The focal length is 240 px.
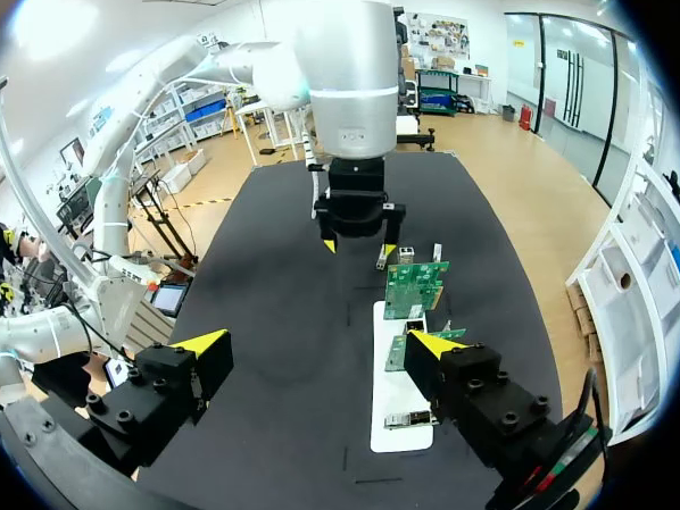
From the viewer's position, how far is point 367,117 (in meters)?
0.208

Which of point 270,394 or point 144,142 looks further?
point 144,142

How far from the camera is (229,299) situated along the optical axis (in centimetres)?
40.7

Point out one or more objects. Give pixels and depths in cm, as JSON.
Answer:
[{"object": "rack", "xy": [394, 439], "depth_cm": 23.3}]

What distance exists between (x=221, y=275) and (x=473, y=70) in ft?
15.842

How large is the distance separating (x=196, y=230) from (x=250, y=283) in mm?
1801

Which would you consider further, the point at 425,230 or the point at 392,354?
the point at 425,230

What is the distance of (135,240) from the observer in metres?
1.925

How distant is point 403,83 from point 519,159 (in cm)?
157.0

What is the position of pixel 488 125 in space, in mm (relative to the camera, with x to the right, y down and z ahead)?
(2283, -1926, 2731)

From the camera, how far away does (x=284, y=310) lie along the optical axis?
38.3 cm

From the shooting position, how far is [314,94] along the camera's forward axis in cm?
20.4

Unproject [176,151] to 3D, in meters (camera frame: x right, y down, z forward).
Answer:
(-3.202, -2.049, 3.623)

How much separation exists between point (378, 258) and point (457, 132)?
9.931 ft

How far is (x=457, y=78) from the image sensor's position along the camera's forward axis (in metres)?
2.874

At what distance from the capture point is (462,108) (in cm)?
311.0

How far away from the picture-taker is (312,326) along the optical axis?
0.360 metres
